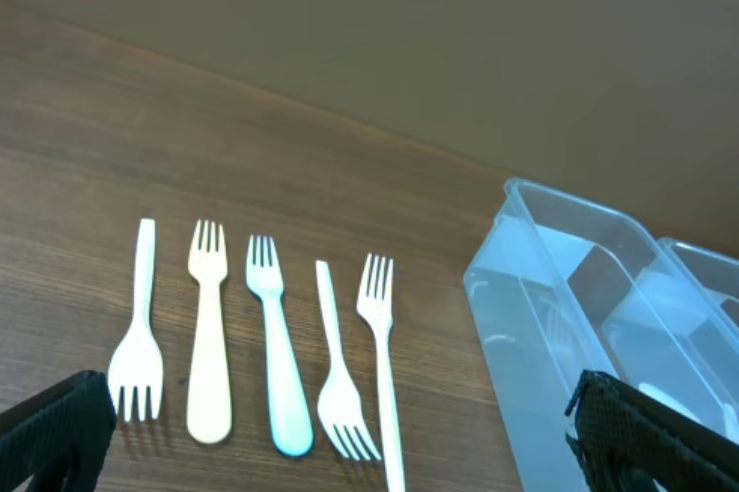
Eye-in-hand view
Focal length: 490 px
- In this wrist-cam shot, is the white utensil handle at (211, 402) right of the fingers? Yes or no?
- no
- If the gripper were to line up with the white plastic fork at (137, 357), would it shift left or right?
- left
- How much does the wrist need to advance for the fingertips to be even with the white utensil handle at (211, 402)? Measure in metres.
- 0.116 m
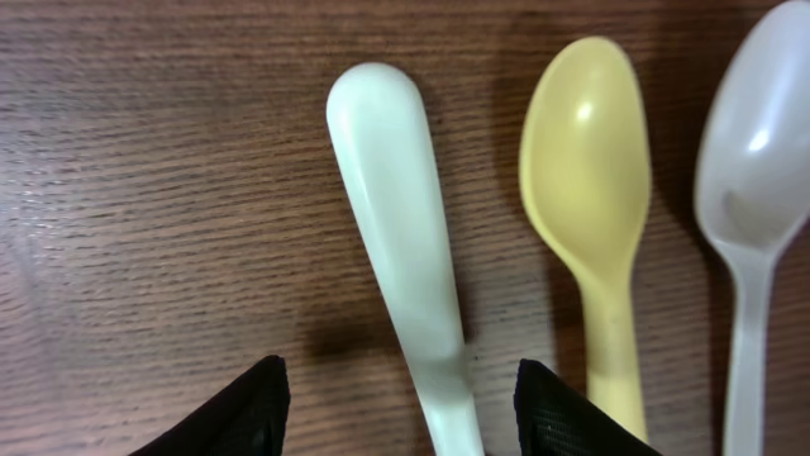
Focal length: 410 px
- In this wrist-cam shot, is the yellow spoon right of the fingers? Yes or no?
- yes
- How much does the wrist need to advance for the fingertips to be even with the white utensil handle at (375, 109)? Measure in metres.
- 0.011 m
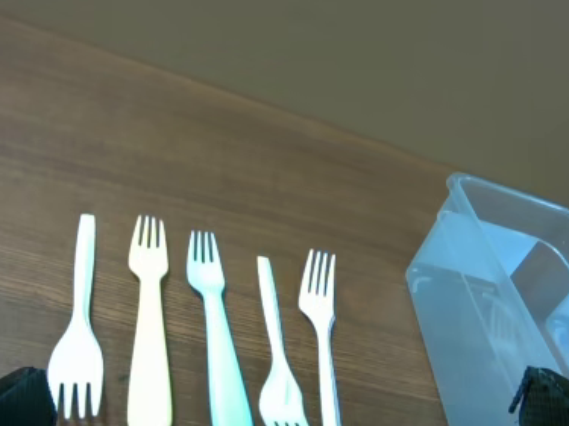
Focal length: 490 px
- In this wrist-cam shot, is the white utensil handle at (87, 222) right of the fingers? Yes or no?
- no
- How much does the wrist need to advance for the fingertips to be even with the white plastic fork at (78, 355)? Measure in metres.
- 0.129 m
